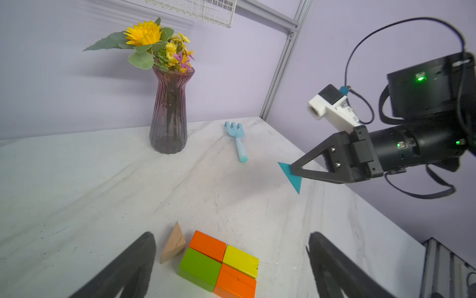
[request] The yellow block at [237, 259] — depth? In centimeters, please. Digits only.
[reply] 28.2
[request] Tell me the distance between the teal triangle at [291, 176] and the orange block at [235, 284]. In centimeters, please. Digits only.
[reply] 17.9
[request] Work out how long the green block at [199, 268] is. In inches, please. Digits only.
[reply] 2.4
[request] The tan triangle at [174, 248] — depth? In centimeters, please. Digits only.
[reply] 27.0
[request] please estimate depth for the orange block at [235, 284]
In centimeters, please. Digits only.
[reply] 25.3
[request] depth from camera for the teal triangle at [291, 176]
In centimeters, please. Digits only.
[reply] 28.2
